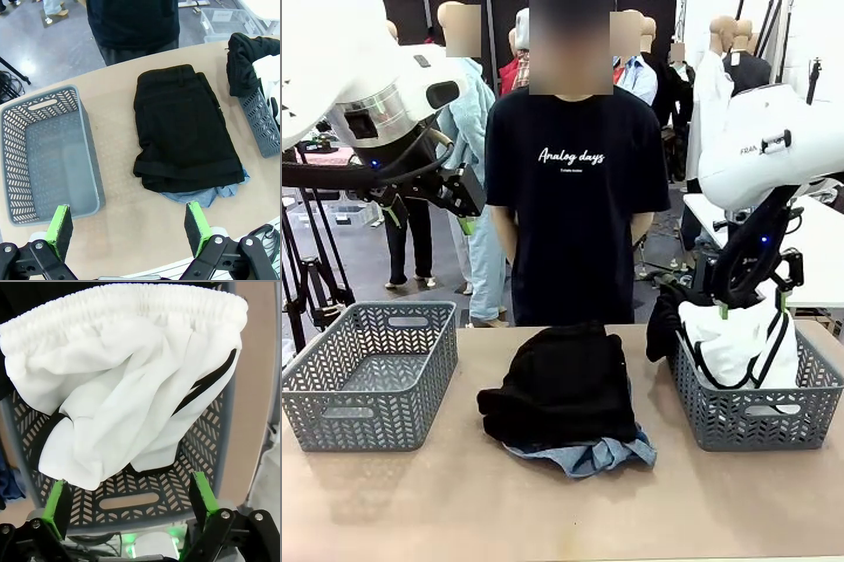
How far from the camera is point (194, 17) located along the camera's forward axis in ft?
5.851

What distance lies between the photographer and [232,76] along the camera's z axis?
500 mm

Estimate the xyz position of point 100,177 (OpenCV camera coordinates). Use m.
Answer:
(-0.098, 0.094, 0.516)

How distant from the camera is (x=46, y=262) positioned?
7.4 cm

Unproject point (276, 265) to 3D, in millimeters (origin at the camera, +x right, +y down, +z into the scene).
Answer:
(525, 464, 572)

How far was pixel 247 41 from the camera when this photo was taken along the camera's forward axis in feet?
1.545

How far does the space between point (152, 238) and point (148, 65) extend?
0.497m

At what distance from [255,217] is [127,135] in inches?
16.80

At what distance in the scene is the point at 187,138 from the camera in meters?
0.488

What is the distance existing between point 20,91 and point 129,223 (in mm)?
1614

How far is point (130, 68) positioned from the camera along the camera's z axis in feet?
2.039

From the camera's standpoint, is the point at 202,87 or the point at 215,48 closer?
the point at 202,87

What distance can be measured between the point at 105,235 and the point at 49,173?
0.225m

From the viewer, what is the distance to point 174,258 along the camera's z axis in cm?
47.8

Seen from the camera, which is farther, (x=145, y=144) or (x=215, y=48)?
(x=215, y=48)

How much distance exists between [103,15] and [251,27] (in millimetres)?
1721

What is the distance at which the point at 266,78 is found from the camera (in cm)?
46.9

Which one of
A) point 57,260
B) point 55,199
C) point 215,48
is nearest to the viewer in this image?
point 57,260

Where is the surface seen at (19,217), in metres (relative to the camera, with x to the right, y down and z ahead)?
(-0.289, 0.189, 0.428)

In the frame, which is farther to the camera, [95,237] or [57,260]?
[95,237]

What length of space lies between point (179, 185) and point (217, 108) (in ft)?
0.723

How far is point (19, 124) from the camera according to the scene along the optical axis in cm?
53.5

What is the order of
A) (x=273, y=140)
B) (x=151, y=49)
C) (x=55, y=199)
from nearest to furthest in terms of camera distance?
(x=273, y=140), (x=55, y=199), (x=151, y=49)
